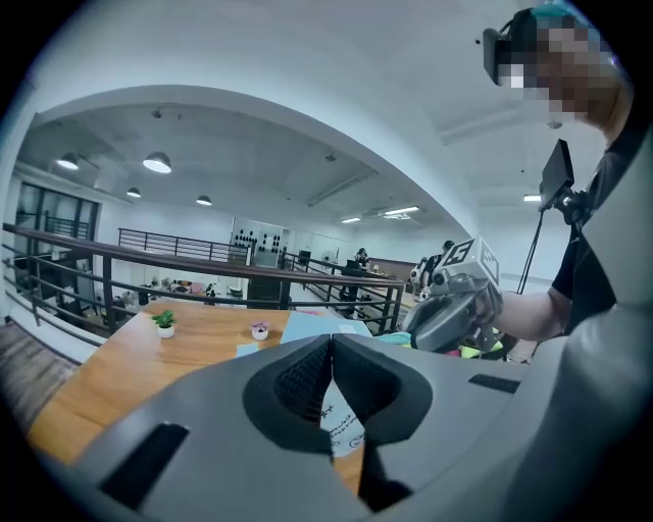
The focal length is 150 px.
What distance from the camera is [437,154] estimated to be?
1747 millimetres

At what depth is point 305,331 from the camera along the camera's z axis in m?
0.48

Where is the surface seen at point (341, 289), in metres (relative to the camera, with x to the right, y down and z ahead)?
(0.278, 0.580, 2.922)

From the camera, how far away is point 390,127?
1.25m

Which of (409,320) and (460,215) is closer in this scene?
(409,320)

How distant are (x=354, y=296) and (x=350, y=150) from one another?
6.670ft

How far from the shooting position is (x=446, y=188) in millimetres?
1890

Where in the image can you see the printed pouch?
(342, 427)

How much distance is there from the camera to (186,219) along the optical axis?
461.4 centimetres

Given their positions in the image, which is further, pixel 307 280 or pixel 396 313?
pixel 396 313

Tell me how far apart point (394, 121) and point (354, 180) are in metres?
2.61

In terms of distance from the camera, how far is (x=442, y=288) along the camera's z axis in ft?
0.65

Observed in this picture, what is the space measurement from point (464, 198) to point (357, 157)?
2.65 m

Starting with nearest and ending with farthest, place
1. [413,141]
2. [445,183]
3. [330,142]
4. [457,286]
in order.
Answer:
[457,286], [330,142], [413,141], [445,183]

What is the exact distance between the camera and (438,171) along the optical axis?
1.75 m

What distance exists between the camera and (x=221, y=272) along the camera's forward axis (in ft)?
2.66

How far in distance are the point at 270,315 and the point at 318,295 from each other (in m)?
2.48

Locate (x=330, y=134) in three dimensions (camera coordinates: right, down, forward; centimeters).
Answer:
(2.5, -100.9, 103.6)
